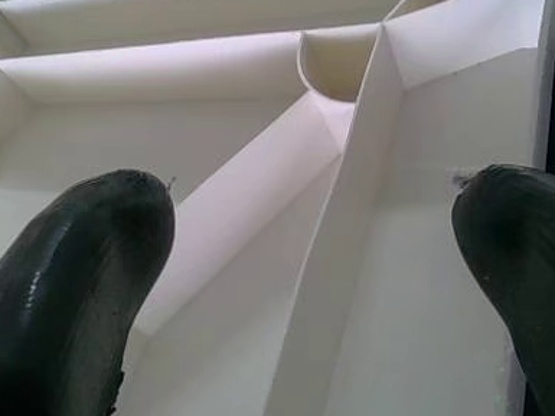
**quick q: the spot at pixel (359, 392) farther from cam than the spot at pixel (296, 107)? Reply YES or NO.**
NO

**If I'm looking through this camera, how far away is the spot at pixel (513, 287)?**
around 3.5 inches

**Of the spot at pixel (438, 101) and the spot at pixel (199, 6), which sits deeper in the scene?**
the spot at pixel (199, 6)

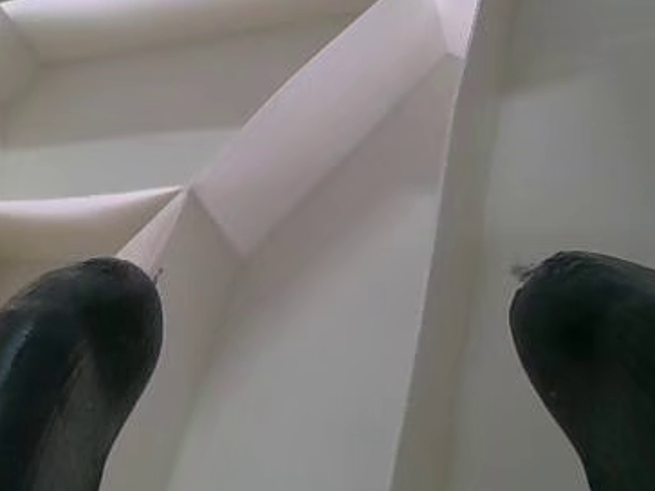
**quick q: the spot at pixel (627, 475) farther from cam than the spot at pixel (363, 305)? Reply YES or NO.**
NO

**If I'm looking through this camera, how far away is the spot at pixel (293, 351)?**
around 6.4 inches

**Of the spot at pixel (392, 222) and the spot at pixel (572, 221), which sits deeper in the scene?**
the spot at pixel (392, 222)

